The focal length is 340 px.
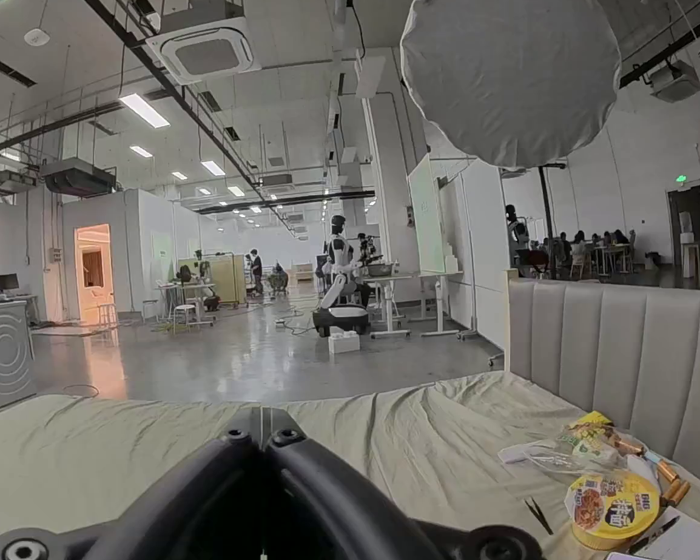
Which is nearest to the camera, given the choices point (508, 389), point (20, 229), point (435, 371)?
point (508, 389)

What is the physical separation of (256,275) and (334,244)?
325.4cm

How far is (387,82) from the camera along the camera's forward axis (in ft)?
19.885

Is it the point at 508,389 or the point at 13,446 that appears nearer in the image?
the point at 13,446

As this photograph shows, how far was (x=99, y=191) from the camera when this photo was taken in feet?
19.388

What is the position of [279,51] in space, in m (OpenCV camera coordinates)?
(-1.102, -4.339, 5.506)

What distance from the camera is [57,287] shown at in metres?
5.585

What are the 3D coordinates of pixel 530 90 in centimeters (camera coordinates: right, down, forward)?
(68.9, -64.5, 103.3)

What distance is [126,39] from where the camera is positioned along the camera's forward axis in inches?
98.78

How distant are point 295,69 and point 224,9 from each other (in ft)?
13.179

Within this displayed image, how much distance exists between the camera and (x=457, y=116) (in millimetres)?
1206

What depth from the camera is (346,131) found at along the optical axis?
7.299 metres

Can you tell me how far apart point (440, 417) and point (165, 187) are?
26.808ft

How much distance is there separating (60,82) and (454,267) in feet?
24.856

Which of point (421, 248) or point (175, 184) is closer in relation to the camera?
point (421, 248)

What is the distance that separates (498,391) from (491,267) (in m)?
2.238

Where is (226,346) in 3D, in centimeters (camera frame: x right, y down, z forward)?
(-158.8, 88.7, 425.5)

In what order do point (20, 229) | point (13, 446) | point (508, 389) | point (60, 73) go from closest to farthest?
1. point (13, 446)
2. point (508, 389)
3. point (60, 73)
4. point (20, 229)

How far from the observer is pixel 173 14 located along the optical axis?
2409 mm

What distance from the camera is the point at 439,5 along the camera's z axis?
0.907 metres

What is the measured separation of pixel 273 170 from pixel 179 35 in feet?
18.278

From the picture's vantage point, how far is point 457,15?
0.918 meters

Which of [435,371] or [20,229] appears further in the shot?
[20,229]
